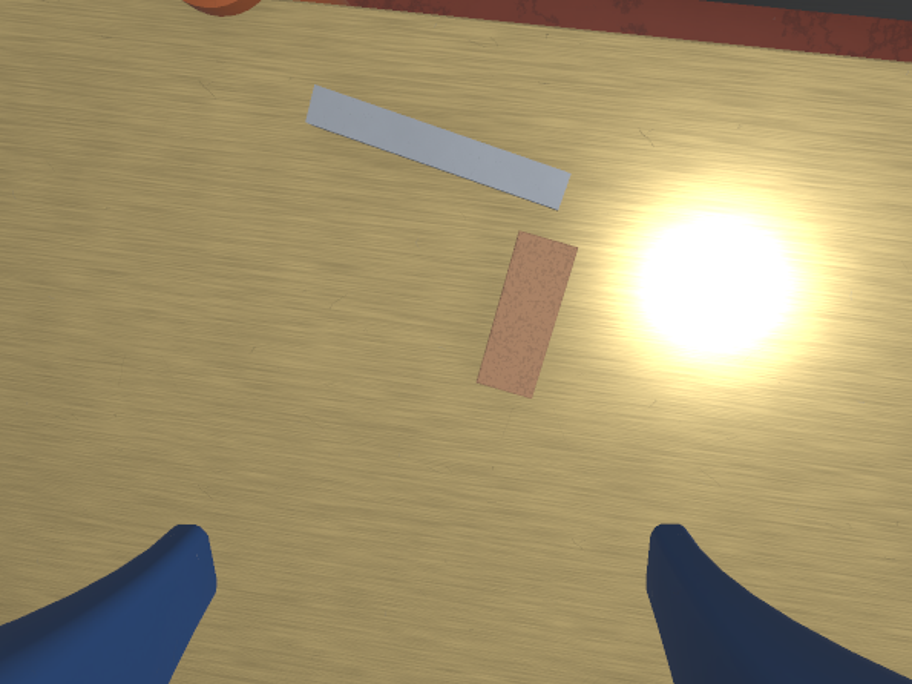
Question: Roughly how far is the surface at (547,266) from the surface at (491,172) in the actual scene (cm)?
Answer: 8

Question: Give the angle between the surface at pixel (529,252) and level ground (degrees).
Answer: 0

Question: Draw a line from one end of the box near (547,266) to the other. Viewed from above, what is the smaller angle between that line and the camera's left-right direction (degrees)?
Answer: 75

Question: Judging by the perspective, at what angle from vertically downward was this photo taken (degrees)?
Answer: 13

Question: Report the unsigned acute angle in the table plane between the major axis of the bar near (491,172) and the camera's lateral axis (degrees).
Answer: 18

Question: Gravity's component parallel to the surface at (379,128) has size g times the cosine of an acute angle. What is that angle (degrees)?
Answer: 90

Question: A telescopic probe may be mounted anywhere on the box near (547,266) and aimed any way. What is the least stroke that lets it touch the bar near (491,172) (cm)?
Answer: 2

